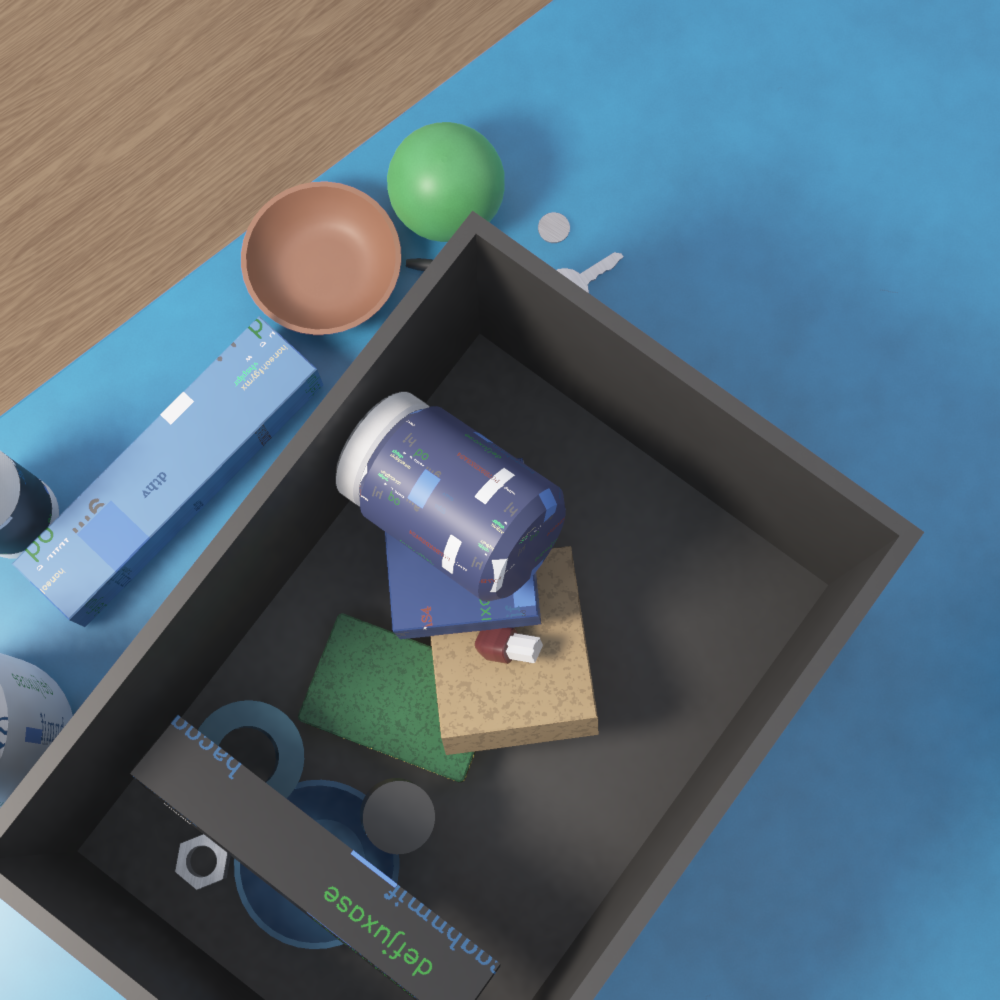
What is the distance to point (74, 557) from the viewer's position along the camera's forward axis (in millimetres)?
891

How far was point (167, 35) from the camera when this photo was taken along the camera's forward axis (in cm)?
172.9

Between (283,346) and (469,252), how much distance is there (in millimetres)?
159

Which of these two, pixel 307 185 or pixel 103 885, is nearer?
pixel 103 885

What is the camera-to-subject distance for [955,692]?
0.915 metres

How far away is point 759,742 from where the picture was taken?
2.431 feet

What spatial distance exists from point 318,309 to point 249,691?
0.727ft

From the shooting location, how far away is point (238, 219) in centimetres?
169.2

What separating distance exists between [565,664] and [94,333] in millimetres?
958

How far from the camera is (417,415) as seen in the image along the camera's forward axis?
795 mm

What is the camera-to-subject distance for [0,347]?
5.466 ft

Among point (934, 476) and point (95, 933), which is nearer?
point (95, 933)

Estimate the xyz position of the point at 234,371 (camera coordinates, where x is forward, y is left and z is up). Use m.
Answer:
(0.911, 0.146, 0.071)

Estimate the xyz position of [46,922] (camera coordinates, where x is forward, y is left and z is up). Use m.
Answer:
(0.726, 0.199, -0.186)

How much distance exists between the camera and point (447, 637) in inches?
34.27

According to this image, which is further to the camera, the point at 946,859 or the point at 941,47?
the point at 941,47

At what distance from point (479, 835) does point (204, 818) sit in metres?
0.175
